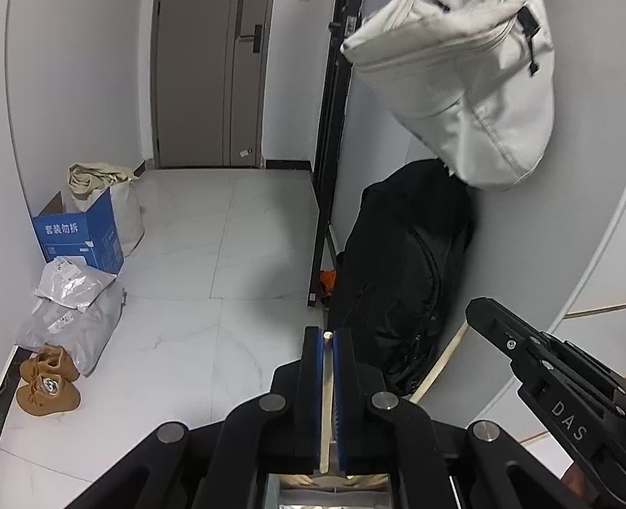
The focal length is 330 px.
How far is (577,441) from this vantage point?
67 millimetres

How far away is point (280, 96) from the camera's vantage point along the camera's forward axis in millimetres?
2106

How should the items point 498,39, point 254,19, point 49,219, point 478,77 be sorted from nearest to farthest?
point 498,39
point 478,77
point 49,219
point 254,19

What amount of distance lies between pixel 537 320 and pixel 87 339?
3.769ft

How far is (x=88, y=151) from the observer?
4.386 feet

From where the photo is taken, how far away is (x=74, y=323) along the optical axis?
2.808 ft

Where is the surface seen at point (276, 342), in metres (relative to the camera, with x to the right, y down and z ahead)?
(-0.127, 0.300, 1.087)

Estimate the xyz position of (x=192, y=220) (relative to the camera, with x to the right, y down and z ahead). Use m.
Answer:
(-0.659, -0.188, 1.692)

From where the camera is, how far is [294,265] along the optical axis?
4.771 feet

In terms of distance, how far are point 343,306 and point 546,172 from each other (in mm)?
443

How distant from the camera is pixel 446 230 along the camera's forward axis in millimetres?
421

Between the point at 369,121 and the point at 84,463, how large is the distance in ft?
4.45

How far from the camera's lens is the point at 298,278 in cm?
137.7

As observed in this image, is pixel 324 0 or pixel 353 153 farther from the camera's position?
pixel 324 0

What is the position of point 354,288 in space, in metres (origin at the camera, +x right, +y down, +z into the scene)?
(0.074, 0.062, 0.582)

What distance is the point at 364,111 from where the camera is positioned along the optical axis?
1.04 meters

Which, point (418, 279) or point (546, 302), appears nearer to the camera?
point (546, 302)

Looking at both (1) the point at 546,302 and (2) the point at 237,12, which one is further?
(2) the point at 237,12

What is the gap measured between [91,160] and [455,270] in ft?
5.77

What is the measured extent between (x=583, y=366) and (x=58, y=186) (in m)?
1.64

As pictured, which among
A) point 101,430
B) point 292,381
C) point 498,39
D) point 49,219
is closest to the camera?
point 292,381

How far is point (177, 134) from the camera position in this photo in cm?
215.9
